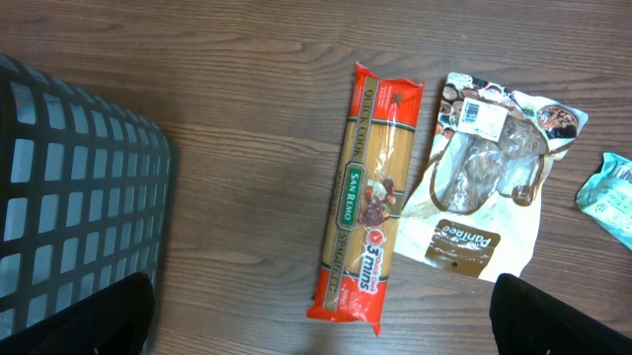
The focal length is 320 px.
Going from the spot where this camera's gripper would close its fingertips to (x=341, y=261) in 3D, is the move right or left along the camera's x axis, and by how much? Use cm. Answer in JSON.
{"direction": "right", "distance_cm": 2.8}

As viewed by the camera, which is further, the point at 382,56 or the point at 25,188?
the point at 382,56

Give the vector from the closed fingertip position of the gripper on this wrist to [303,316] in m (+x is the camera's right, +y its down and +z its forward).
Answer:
(-0.018, 0.147, 0.325)

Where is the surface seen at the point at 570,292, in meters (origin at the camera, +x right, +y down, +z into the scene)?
(0.305, 0.138, 0.383)

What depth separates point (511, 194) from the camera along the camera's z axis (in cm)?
36.6

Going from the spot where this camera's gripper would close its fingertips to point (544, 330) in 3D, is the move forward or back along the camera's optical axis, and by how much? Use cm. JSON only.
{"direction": "back", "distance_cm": 2.4}

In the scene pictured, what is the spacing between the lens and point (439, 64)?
0.396 meters

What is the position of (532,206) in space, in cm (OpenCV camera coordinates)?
(24.7, 3.2, 36.5)

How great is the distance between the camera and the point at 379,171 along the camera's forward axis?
0.371m

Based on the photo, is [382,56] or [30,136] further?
[382,56]

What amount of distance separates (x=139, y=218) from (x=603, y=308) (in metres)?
0.543

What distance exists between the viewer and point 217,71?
42.8cm

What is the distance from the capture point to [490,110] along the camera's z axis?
0.362 metres

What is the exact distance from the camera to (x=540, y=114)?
0.358 meters

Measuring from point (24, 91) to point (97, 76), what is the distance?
0.296m

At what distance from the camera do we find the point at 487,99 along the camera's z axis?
0.365 meters

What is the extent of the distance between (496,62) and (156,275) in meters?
0.505

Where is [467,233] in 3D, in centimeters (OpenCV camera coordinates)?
(17.4, 6.4, 37.2)

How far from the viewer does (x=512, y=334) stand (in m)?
0.084

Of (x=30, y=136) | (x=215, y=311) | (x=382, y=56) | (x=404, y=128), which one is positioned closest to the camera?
(x=30, y=136)

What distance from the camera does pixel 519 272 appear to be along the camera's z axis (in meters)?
0.376

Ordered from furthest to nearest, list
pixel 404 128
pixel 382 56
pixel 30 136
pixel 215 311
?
pixel 215 311
pixel 382 56
pixel 404 128
pixel 30 136

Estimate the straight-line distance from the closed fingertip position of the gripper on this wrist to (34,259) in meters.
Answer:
0.224

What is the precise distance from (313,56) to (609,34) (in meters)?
0.352

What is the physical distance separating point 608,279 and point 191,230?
0.525m

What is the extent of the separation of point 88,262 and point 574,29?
0.568m

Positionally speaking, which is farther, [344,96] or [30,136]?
[344,96]
